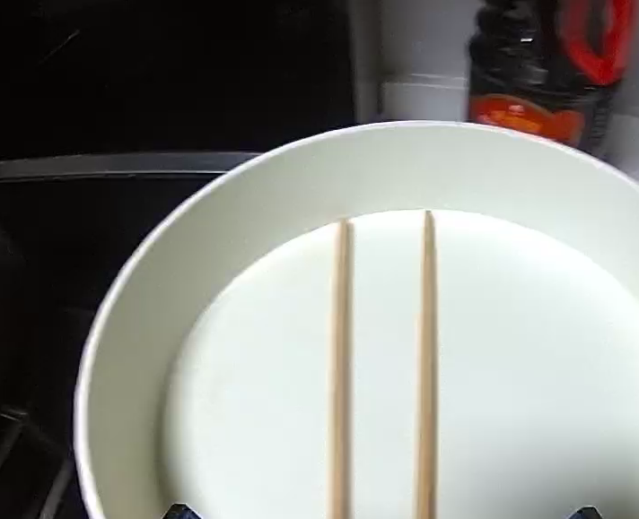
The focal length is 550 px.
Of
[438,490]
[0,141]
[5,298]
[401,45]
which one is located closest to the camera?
[438,490]

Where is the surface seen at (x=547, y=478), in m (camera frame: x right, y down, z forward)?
(0.097, 0.091, 0.206)

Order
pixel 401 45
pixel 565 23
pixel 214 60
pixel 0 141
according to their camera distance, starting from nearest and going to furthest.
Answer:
1. pixel 565 23
2. pixel 214 60
3. pixel 401 45
4. pixel 0 141

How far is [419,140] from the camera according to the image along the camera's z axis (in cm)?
29.9

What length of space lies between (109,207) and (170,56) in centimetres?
12.8

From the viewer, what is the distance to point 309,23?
0.331m

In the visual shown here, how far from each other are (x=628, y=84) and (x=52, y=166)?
19.57 inches

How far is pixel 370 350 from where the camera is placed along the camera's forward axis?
0.262 meters

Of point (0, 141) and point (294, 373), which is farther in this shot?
point (0, 141)

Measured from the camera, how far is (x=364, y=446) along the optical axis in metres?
0.228

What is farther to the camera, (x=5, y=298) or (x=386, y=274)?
(x=386, y=274)

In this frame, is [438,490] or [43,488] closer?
[438,490]

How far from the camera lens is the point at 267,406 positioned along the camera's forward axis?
24.8cm

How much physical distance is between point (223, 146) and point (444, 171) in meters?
0.187

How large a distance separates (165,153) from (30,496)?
0.284 metres

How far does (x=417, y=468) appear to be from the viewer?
0.714 feet

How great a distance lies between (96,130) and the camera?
1.443 feet

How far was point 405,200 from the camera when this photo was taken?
0.320m

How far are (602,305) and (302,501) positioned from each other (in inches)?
7.30

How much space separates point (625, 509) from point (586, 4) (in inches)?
10.27

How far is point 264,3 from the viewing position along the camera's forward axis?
1.072ft

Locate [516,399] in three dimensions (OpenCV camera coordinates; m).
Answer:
(0.090, 0.063, 0.235)

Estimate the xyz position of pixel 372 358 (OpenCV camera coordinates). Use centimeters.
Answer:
(2.5, 4.7, 26.0)
